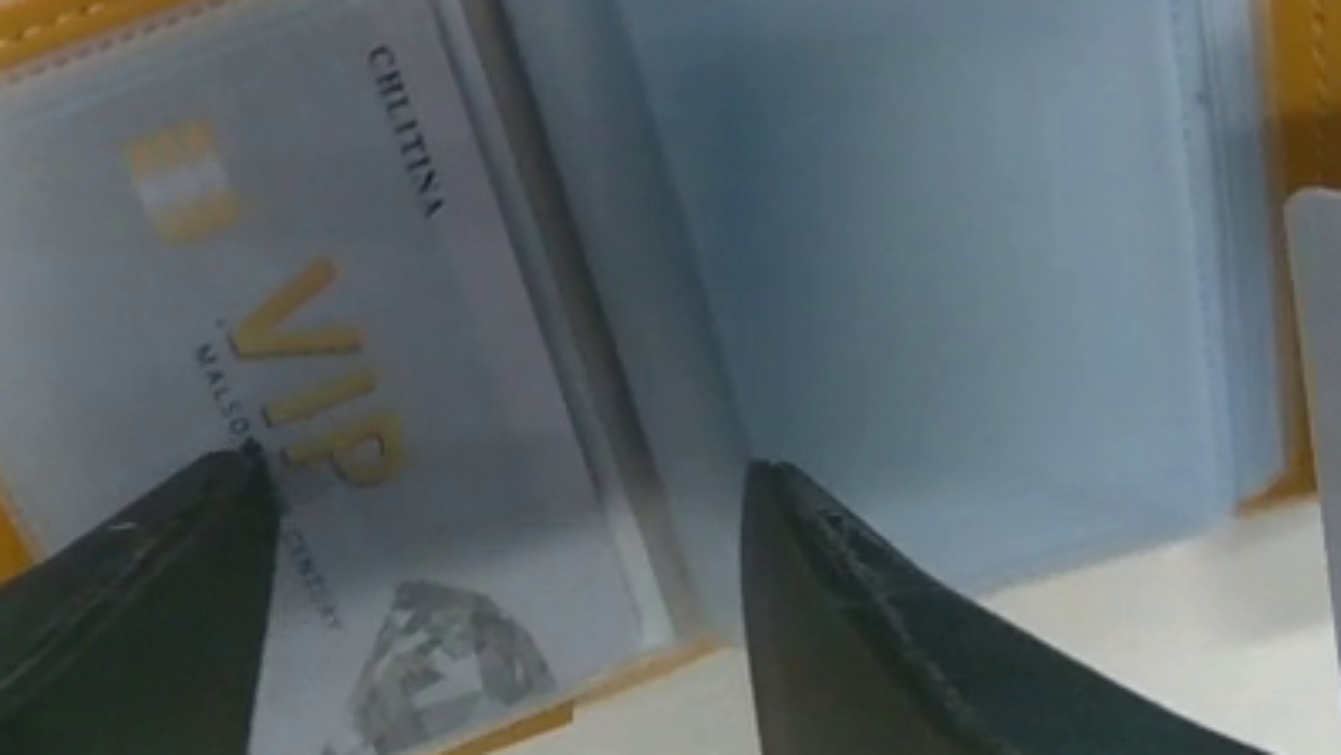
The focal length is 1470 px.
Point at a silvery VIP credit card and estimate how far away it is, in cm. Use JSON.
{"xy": [173, 230], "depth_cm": 14.1}
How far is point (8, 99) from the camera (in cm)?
13.5
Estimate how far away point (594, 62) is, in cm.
13.8
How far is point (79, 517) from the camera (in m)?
0.15
